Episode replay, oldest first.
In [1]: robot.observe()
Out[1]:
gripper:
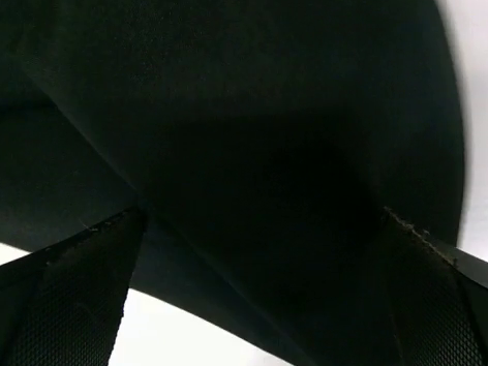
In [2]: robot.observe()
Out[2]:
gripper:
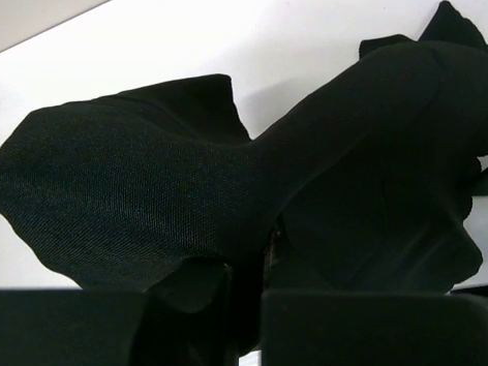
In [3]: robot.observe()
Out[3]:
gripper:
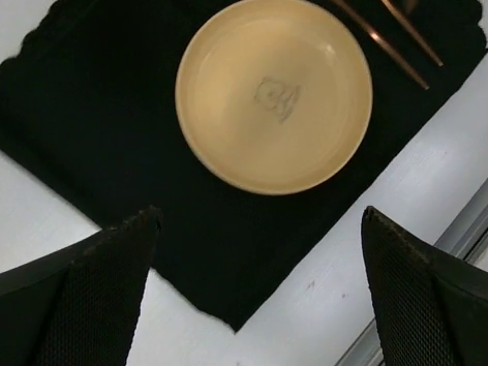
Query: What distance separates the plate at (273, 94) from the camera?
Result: 43.0 cm, roughly.
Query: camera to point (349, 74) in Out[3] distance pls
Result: About 42.3 cm from the camera.
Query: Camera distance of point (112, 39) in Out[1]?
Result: Roughly 15.9 cm from the viewpoint.
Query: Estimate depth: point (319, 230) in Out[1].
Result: Looks like 17.2 cm.
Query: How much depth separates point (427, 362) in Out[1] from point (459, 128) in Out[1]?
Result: Depth difference is 8.2 cm.
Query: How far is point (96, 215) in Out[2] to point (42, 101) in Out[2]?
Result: They're about 51.1 cm apart.
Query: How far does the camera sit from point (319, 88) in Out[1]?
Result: It's 16.1 cm away.
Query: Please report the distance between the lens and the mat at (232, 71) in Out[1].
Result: Close to 16.0 cm.
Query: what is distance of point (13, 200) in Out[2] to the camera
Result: I'd estimate 12.0 cm.
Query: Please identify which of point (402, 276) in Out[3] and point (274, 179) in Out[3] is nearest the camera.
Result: The nearer one is point (402, 276) in Out[3].
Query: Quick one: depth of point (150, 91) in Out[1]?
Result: 16.1 cm from the camera.
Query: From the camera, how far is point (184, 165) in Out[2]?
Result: Depth: 11.7 cm.
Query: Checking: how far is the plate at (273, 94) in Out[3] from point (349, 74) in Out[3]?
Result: Just about 8.4 cm.
